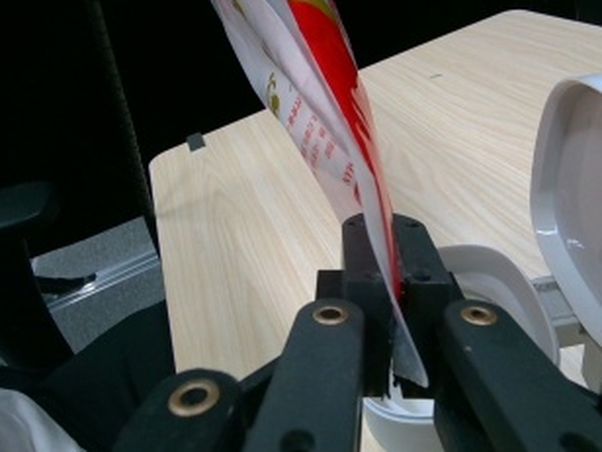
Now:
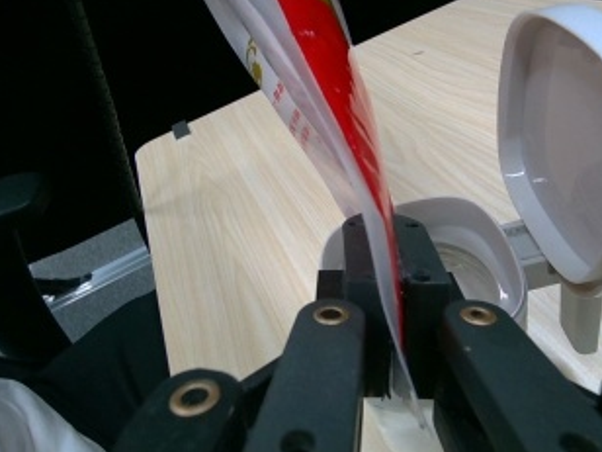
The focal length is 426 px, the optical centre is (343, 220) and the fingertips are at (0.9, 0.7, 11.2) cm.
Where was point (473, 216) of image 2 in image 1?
[501, 265]
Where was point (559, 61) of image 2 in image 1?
[601, 123]
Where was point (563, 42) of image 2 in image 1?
out of view
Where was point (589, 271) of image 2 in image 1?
out of view
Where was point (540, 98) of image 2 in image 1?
[579, 156]
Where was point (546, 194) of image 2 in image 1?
[581, 257]
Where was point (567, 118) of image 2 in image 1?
out of view
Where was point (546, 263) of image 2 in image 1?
[578, 324]
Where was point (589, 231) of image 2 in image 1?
out of view
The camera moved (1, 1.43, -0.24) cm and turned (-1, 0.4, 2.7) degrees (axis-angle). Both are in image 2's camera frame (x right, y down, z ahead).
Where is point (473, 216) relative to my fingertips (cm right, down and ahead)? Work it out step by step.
Match in image 1: (501, 265)
Lens distortion: small
Corrected for the turn = (501, 265) rotated by (1, -0.4, -2.7) degrees = (499, 250)
Disparity in y = 250 - 216 = 34 px
Pixels from centre = 250 - 220 = 30 px
Depth = (focal length * move down - pixels from centre * move ahead) / disparity = (426 * 1.43 - 30 * (-0.24)) / 34 = (609.18 - (-7.2)) / 34 = 616.38 / 34 = 18.1 cm
Right of the camera = (x - centre x) * depth / focal length = (473 - 343) * 18.1 / 426 = 5.5 cm
Down from the camera = (y - centre y) * depth / focal length = (216 - 220) * 18.1 / 426 = -0.2 cm
Offset = (right, down, depth) - fingertips = (5.5, -0.2, 18.1) - (0.9, 0.7, 11.2) = (4.6, -0.9, 6.9) cm
Between the fingers? no
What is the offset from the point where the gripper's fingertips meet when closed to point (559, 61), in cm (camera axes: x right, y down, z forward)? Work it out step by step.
Match in image 1: (601, 123)
Lens distortion: small
Corrected for the turn = (601, 123) rotated by (1, -0.4, -2.7) degrees = (593, 104)
Disparity in y = 104 - 61 = 43 px
Pixels from centre = 104 - 220 = -116 px
Depth = (focal length * move down - pixels from centre * move ahead) / disparity = (426 * 1.43 - (-116) * (-0.24)) / 43 = (609.18 - 27.84) / 43 = 581.34 / 43 = 13.5 cm
Right of the camera = (x - centre x) * depth / focal length = (559 - 343) * 13.5 / 426 = 6.8 cm
Down from the camera = (y - centre y) * depth / focal length = (61 - 220) * 13.5 / 426 = -5.0 cm
Offset = (right, down, depth) - fingertips = (6.8, -5.0, 13.5) - (0.9, 0.7, 11.2) = (5.9, -5.7, 2.3) cm
Between the fingers? no
